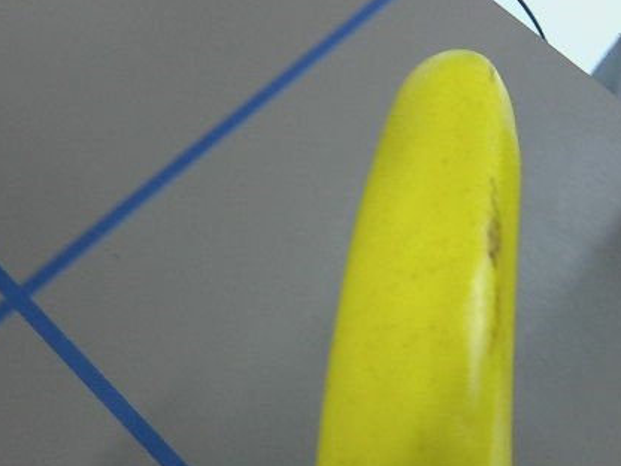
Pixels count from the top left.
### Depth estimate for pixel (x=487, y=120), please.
That's 154 mm.

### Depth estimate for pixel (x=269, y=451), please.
That's 397 mm.

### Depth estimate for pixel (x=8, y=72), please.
That's 472 mm.

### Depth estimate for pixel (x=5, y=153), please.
That's 451 mm.

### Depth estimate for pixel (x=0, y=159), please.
That's 449 mm.

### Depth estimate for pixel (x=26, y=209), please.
That's 438 mm.

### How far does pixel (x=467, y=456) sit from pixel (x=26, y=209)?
That's roughly 387 mm.

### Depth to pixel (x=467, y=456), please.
It's 112 mm away.

